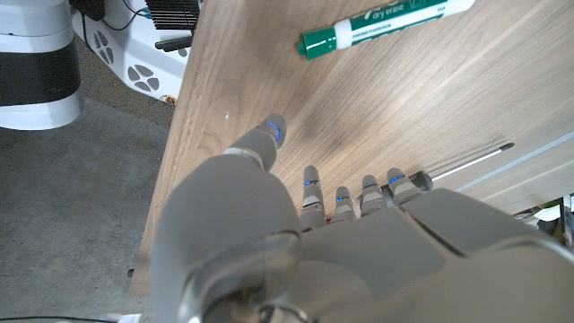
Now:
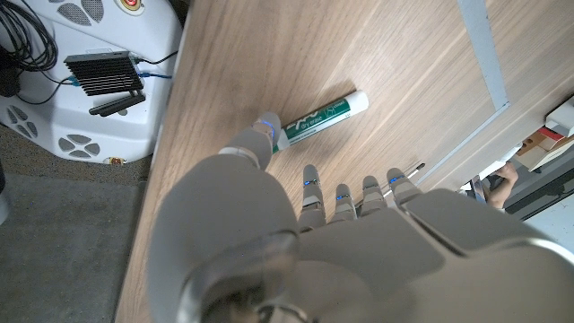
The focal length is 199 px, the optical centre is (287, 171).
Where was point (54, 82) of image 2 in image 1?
[131, 11]
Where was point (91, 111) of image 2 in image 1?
[157, 45]
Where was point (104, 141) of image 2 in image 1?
[163, 77]
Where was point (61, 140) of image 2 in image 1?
[130, 69]
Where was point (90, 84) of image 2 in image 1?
[159, 17]
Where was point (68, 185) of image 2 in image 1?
[132, 120]
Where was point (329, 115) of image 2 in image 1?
[416, 4]
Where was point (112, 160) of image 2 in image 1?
[167, 98]
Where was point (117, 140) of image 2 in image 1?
[173, 79]
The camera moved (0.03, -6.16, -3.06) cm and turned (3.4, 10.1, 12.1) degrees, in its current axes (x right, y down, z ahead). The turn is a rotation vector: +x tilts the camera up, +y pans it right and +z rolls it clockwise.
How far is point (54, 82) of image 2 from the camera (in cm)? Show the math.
In image 1: (131, 11)
Lens distortion: small, but non-square pixels can throw off triangulation
Depth ~ 54.2 cm
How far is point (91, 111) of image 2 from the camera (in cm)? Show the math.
In image 1: (157, 45)
Lens distortion: small, but non-square pixels can throw off triangulation
Depth ~ 58.0 cm
